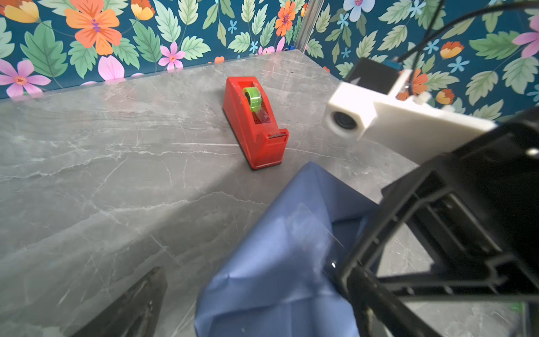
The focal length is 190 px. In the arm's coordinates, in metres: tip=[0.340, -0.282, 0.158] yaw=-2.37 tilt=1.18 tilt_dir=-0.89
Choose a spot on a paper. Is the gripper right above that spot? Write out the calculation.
Paper: pixel (277, 262)
Going straight down, the gripper lands at: (252, 284)
Offset right in the image ≈ 0.015 m
Offset up in the image ≈ 0.012 m
Image right, in the arm's axes = (cos(yaw), sin(yaw)) = (cos(-2.37), sin(-2.37)) = (-0.717, -0.697)
Image up, in the arm's axes = (-sin(yaw), cos(yaw)) = (0.697, -0.717)
Move = offset right × image right + offset up × image up = 0.015 × (-0.717, -0.697) + 0.012 × (0.697, -0.717) = (-0.002, -0.019) m
Target = tip + move = (0.340, -0.282) + (-0.002, -0.019) = (0.338, -0.301) m
Length of the move = √((-0.002)² + (-0.019)²) = 0.019 m
Lined up (within 0.02 m)? 0.019 < 0.02, so yes
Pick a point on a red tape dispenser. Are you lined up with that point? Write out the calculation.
Red tape dispenser: pixel (257, 122)
Going straight down, the gripper lands at: (252, 284)
Offset right in the image ≈ 0.019 m
Offset up in the image ≈ 0.233 m
Image right, in the arm's axes = (cos(yaw), sin(yaw)) = (cos(-2.37), sin(-2.37)) = (-0.717, -0.697)
Image up, in the arm's axes = (-sin(yaw), cos(yaw)) = (0.697, -0.717)
Move = offset right × image right + offset up × image up = 0.019 × (-0.717, -0.697) + 0.233 × (0.697, -0.717) = (0.149, -0.180) m
Target = tip + move = (0.340, -0.282) + (0.149, -0.180) = (0.489, -0.462) m
Length of the move = √(0.149² + (-0.180)²) = 0.234 m
Lined up (within 0.02 m)? 0.234 ≥ 0.02, so no
